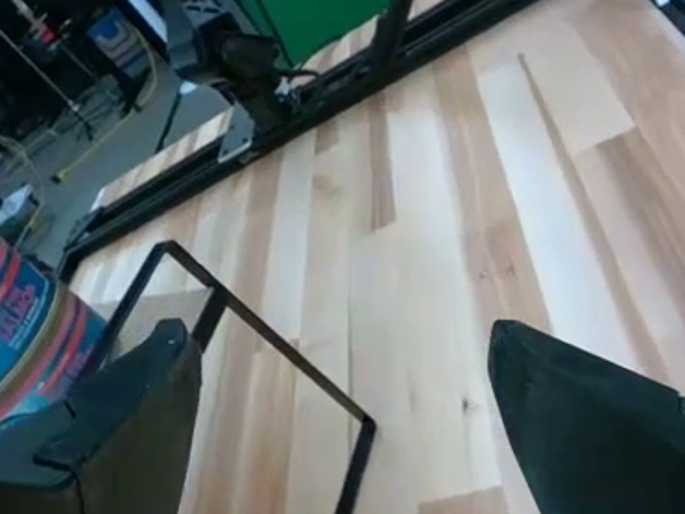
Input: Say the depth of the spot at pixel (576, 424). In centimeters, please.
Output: 8.3 cm
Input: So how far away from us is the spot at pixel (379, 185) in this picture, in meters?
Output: 0.526 m
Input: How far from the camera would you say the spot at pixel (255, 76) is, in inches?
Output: 24.9 in
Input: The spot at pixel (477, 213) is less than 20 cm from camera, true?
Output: No
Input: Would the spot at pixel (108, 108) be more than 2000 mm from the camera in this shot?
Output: Yes
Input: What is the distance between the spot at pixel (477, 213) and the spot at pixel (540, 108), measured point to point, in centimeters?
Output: 10.9 cm
